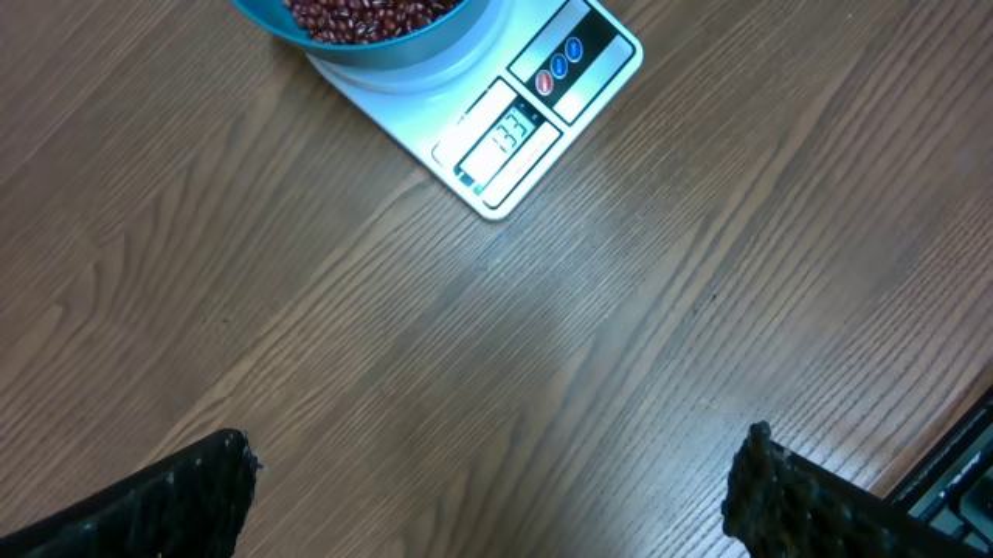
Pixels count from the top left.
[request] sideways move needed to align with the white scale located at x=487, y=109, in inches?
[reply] 0.3 in to the left
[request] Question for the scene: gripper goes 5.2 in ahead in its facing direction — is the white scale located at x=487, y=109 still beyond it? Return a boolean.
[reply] True
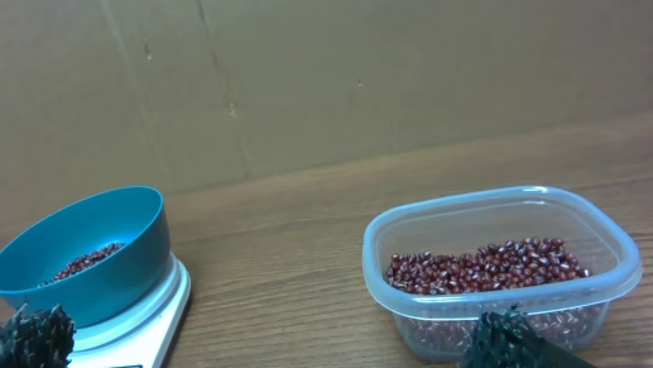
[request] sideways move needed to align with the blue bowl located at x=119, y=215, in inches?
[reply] 7.0 in to the left
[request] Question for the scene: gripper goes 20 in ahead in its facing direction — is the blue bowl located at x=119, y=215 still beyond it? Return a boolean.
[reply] False
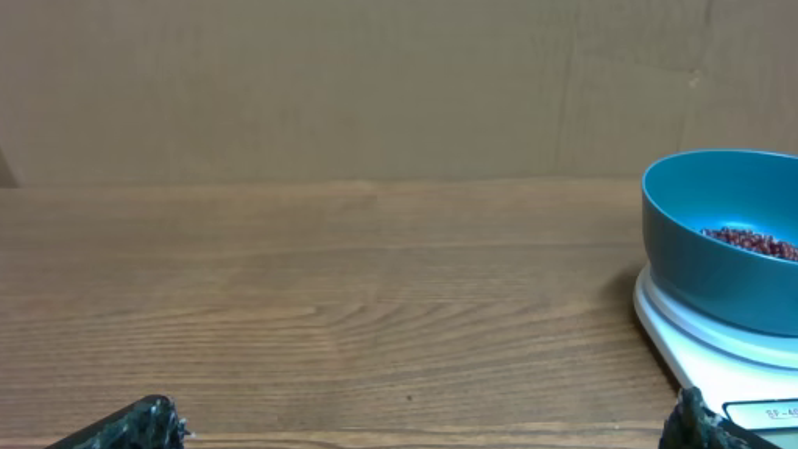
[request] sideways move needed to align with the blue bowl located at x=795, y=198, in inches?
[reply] 11.0 in to the right
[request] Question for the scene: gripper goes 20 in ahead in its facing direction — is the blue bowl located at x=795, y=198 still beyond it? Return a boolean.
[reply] False
